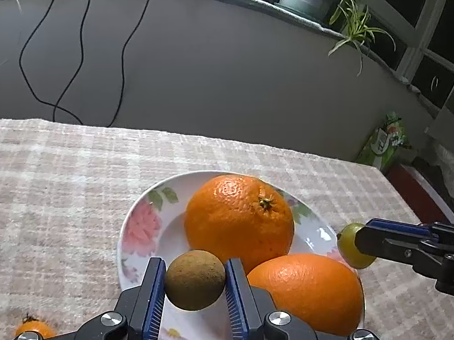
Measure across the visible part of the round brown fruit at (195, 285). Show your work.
Physical span ≈ 2.6 cm
Opposite edges: (195, 250), (195, 311)
Span in the image = 311 − 250 = 61 px
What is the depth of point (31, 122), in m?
0.264
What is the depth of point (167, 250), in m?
0.182
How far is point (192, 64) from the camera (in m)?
0.538
